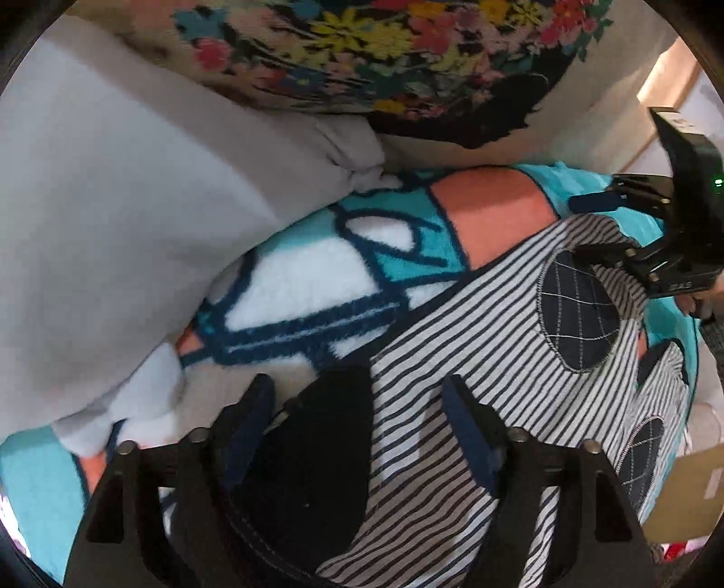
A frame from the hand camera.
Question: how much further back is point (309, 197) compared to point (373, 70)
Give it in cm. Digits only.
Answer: 6.0

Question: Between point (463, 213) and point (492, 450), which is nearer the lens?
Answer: point (492, 450)

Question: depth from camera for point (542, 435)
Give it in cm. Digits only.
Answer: 11.5

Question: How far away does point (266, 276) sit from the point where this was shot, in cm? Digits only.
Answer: 13.3

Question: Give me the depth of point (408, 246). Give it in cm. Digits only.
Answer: 15.2

